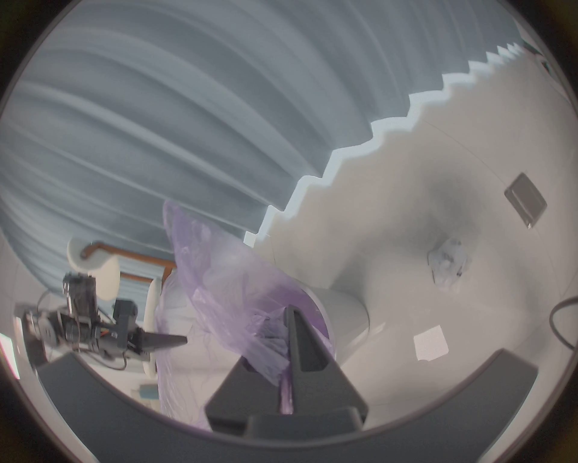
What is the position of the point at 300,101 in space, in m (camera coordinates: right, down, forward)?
(0.037, -0.391, 0.382)

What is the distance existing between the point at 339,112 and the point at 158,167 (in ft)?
2.051

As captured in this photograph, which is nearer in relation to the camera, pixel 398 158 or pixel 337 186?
pixel 398 158

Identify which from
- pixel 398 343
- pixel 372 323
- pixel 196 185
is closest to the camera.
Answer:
pixel 398 343

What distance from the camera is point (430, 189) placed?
1.029 feet

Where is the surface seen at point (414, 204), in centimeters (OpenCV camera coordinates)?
(33.2, -7.2, 34.0)

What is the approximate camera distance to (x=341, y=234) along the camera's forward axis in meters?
0.477

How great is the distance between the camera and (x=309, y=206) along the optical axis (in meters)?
0.609

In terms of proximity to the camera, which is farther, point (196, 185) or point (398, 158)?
point (196, 185)

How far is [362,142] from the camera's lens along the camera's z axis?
489 mm

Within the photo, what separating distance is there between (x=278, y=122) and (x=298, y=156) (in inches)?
5.35

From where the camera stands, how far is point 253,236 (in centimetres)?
83.5

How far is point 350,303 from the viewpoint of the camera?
0.328 m

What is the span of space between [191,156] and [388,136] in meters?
0.644

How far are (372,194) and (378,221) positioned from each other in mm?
93

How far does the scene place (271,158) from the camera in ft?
1.779

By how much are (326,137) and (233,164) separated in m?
0.340

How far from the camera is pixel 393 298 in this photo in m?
0.322

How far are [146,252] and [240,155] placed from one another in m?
0.782

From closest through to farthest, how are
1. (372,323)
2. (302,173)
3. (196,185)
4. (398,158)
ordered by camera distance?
(372,323)
(398,158)
(196,185)
(302,173)

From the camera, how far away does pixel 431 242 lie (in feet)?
0.948

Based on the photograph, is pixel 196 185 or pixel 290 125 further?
pixel 196 185

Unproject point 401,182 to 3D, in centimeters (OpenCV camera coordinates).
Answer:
(32.4, -14.2, 37.7)
